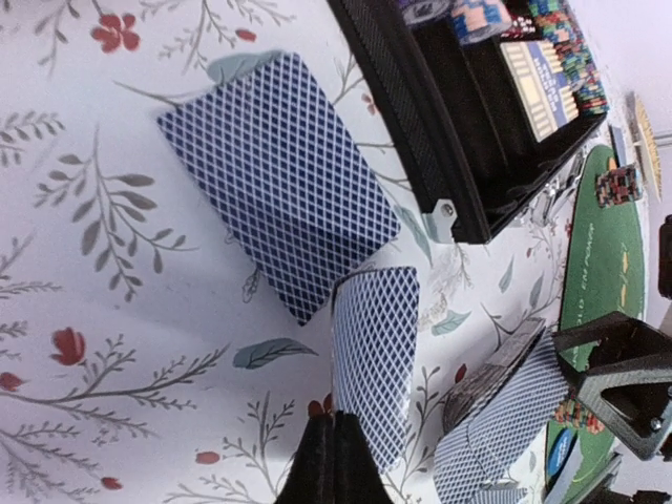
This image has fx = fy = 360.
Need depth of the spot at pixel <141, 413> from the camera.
I'd say 3.7 inches.
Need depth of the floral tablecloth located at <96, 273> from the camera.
I'd say 3.6 inches.
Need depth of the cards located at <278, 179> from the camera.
I'd say 4.9 inches.
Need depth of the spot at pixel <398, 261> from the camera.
I'd say 6.0 inches.
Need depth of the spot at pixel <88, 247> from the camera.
I'd say 3.6 inches.
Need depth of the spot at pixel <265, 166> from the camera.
I'd say 4.8 inches.
